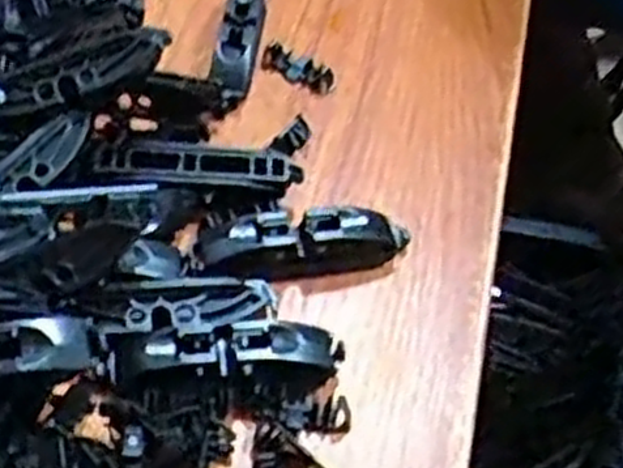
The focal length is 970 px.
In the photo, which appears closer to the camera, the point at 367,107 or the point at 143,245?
the point at 143,245

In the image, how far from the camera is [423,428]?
0.33 meters

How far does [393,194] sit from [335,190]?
0.02 metres

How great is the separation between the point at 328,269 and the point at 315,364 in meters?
0.05

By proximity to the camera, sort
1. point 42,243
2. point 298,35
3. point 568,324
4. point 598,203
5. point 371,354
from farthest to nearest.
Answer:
1. point 598,203
2. point 568,324
3. point 298,35
4. point 371,354
5. point 42,243

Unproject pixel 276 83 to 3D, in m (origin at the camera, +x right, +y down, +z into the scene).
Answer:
(-0.016, -0.067, 0.429)

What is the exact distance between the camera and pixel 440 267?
374 millimetres

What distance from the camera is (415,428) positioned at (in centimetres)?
32.9

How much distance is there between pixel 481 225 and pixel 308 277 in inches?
2.92

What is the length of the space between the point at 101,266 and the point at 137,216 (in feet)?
0.09

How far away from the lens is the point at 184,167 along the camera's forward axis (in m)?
0.37

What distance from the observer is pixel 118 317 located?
325 mm

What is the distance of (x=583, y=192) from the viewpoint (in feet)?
3.99

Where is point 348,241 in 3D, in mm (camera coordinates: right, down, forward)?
(13, 3, 355)

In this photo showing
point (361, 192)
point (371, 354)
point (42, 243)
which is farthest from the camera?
point (361, 192)

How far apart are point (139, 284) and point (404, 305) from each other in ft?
0.32

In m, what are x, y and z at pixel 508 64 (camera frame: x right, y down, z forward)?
(0.090, -0.078, 0.459)

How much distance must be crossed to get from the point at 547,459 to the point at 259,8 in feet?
1.26

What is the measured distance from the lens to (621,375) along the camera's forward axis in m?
0.73

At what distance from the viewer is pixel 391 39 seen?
0.46 m

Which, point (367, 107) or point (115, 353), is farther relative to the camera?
point (367, 107)

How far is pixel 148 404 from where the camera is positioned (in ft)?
1.02

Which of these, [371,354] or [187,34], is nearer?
[371,354]
